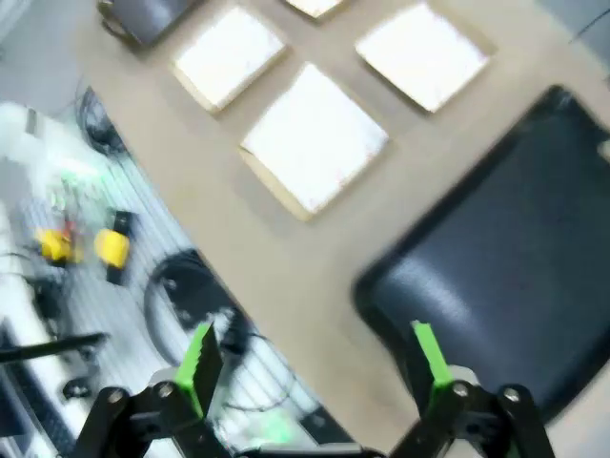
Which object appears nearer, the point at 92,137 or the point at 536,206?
the point at 536,206

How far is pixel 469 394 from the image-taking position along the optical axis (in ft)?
0.287

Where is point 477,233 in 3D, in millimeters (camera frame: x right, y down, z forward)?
(185, -4, 353)

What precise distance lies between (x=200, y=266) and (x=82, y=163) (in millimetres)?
390

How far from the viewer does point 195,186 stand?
0.439 m

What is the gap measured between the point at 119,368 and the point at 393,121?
2.234ft

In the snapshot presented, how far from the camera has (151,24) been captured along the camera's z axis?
48.5cm

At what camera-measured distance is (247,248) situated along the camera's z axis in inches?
16.31

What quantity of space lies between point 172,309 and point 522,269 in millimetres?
556

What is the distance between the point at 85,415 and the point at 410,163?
2.600 feet

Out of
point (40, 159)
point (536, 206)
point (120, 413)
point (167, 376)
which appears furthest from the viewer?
point (40, 159)

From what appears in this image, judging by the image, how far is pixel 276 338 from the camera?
0.394 m

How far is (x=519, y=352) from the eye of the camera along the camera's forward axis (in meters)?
0.325

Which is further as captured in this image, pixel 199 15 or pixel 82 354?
pixel 82 354

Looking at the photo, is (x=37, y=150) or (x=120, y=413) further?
(x=37, y=150)

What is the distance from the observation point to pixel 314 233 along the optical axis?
0.397 metres

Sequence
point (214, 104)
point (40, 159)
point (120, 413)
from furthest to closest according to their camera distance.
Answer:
1. point (40, 159)
2. point (214, 104)
3. point (120, 413)

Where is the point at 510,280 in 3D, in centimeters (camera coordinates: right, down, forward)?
(22.3, 4.8, 33.9)

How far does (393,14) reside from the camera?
1.316 ft

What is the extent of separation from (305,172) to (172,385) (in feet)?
1.111

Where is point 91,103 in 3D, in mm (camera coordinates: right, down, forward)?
(-511, -311, 653)

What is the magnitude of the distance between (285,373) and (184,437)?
49.3cm

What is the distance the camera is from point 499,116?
0.363 m
